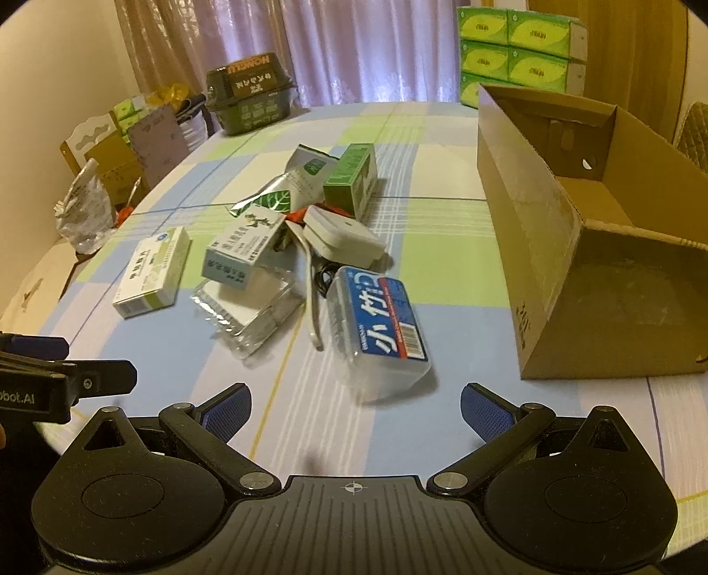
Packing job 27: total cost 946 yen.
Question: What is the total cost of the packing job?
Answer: The total cost is 946 yen.

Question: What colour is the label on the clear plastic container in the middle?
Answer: The label is mostly blue.

Question: What's the straight distance from the green box at (352, 181) over to the open cardboard box at (574, 248)? Give it in centimeters.
Answer: About 24.0 cm.

Question: Depth of the spot at (342, 234) from the viewer? Give it in centimeters.
Answer: About 25.9 cm.

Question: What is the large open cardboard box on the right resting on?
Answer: On the table

Question: Is it the point at (496, 70) or the tabletop at (442, 212) that's closer to the camera?
Answer: The tabletop at (442, 212).

Question: What's the camera's distance to the blue label at (382, 327)? Give it in centimeters.
Answer: About 20.3 cm.

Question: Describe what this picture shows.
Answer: A black robot gripper faces a cluttered table holding small boxes, plastic packages and a big open carton, with curtains in the background.

